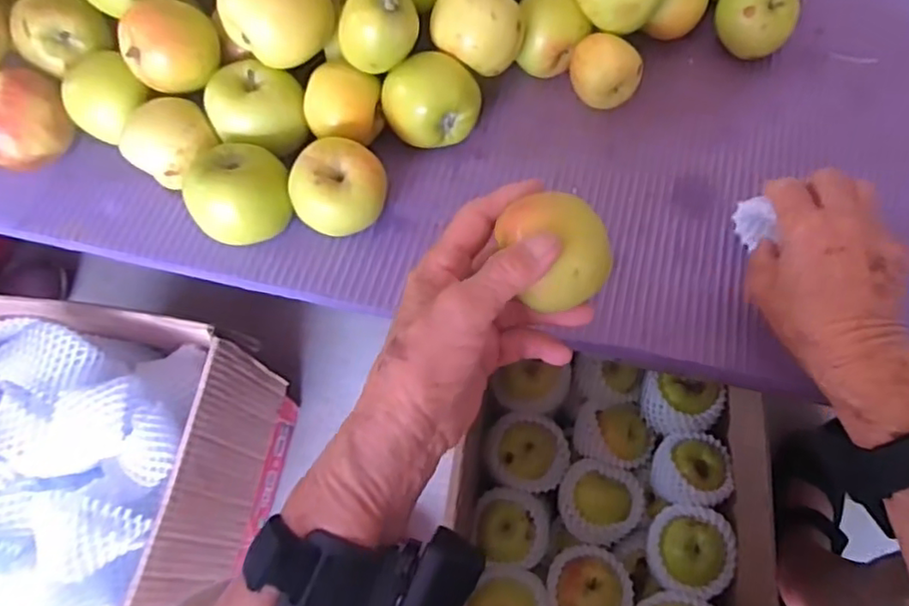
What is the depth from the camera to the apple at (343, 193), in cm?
43.4
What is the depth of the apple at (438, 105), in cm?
46.1
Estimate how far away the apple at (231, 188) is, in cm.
43.2
